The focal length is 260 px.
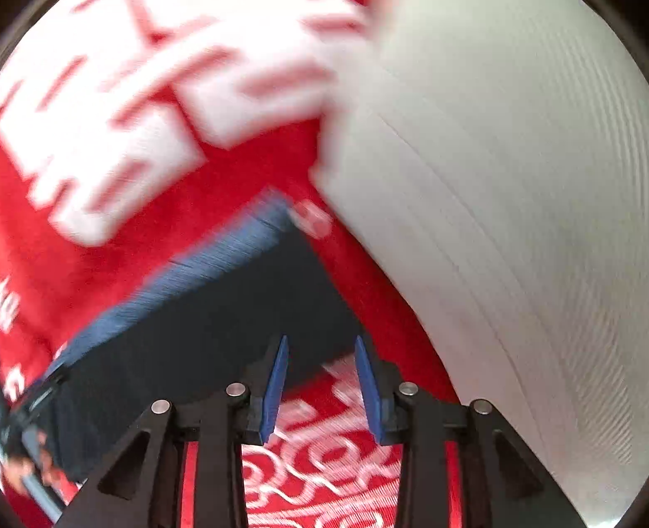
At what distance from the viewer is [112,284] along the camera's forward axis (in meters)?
0.262

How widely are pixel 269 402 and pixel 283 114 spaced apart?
22.8cm

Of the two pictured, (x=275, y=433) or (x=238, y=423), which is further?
(x=275, y=433)

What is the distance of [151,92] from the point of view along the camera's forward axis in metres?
0.135

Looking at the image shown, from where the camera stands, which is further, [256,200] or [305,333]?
[256,200]

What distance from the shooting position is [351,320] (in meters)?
0.208

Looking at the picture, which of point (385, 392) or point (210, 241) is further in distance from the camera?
point (210, 241)

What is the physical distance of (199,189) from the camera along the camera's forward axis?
0.777 feet

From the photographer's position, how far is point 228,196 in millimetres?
255

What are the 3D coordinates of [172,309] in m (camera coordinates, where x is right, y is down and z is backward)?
(-0.162, 0.047, -0.235)

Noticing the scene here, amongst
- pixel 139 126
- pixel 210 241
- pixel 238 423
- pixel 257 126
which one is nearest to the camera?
pixel 238 423

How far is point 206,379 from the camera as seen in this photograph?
0.202m

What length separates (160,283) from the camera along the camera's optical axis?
252 mm

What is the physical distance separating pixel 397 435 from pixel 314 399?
141 millimetres

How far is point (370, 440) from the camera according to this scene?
163 millimetres

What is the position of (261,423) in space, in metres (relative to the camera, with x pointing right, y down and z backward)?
(-0.018, 0.047, -0.063)

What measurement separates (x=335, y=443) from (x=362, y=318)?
108 millimetres

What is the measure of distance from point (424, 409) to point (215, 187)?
260 millimetres

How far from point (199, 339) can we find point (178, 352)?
31 millimetres

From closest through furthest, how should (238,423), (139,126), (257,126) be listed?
(238,423) < (139,126) < (257,126)

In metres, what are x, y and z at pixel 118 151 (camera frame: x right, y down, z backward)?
(-0.178, -0.101, -0.152)

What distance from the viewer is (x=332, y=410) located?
0.588ft

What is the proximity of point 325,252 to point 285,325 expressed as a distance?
7.5 cm
